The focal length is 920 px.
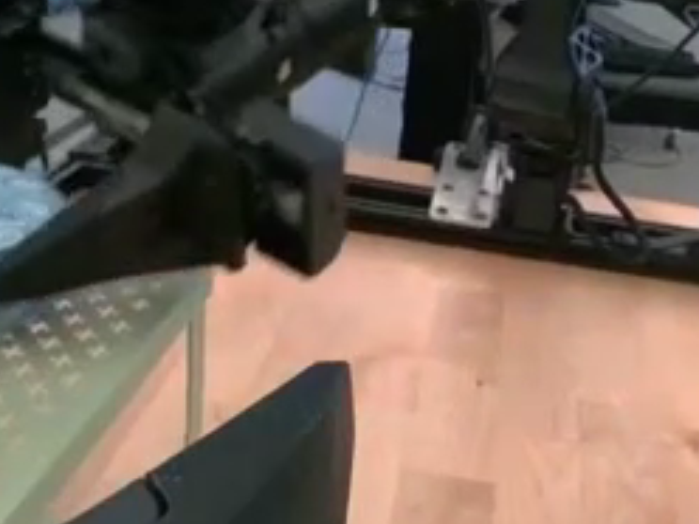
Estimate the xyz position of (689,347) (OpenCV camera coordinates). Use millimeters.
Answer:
(233, 59, 605)

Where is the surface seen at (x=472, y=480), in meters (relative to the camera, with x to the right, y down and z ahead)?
(0.064, 0.111, 0.466)

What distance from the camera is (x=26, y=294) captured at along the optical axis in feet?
0.92

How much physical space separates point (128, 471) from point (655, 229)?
0.48 m

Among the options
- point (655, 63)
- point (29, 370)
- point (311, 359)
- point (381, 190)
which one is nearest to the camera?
point (29, 370)

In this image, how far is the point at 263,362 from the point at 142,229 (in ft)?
0.87

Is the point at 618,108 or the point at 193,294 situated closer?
the point at 193,294

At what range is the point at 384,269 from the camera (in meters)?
0.67

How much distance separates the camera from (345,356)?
564 millimetres

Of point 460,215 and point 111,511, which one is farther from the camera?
point 460,215

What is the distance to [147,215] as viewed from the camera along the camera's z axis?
0.966ft

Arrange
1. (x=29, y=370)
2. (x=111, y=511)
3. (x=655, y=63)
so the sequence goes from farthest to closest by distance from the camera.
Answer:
(x=655, y=63)
(x=29, y=370)
(x=111, y=511)

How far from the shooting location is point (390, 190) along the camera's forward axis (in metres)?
0.77

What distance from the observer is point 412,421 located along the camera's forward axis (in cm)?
50.9

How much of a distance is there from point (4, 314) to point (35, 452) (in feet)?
0.19

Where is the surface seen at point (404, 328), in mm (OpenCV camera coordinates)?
(38, 43, 598)

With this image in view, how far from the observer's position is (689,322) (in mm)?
640

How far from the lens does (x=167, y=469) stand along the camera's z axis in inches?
3.14

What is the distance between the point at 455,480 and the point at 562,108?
311mm

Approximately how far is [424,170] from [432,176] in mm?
12

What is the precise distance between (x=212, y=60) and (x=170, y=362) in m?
0.26

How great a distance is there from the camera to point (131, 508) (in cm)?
7.3

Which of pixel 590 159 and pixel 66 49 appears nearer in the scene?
pixel 66 49
